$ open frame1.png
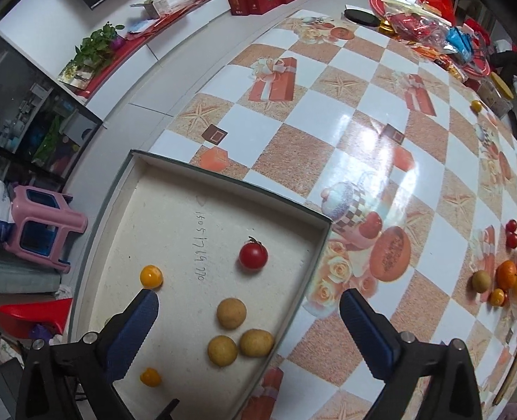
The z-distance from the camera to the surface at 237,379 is 155 millimetres.
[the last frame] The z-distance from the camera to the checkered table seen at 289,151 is 214 millimetres.
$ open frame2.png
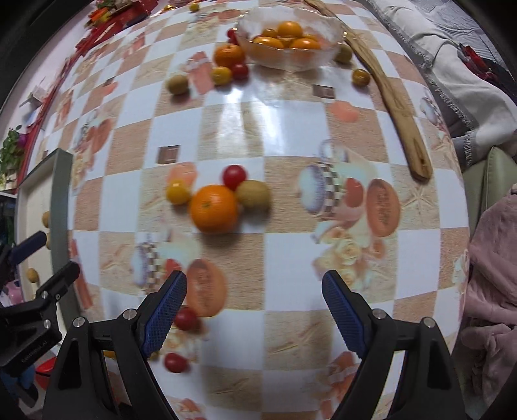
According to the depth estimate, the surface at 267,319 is 156 millimetres from the camera.
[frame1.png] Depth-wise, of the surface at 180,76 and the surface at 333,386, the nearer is the surface at 333,386.
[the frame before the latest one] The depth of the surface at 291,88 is 238 millimetres.
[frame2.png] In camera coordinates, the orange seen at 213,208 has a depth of 137 millimetres.
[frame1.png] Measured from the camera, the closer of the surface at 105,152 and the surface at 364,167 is the surface at 364,167.
